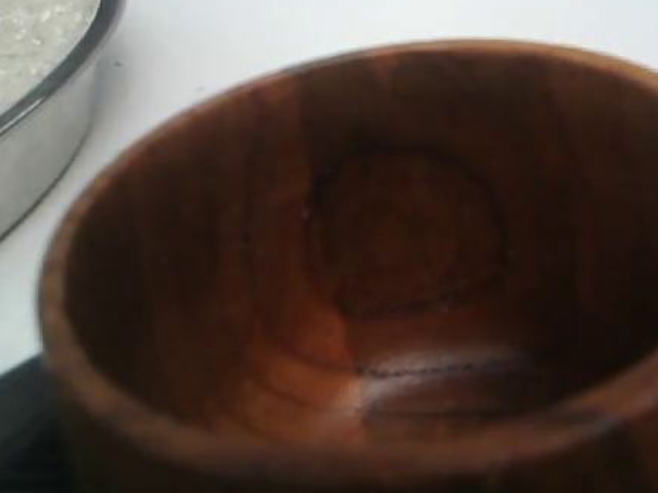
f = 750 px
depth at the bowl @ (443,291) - 13 centimeters.
